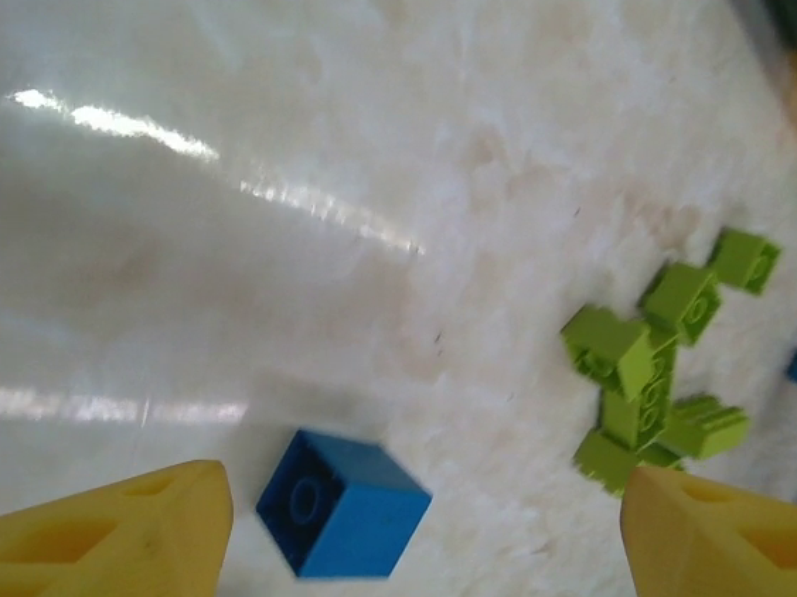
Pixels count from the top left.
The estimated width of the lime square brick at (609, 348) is 4.2 cm.
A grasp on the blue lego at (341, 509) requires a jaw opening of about 4.8 cm.
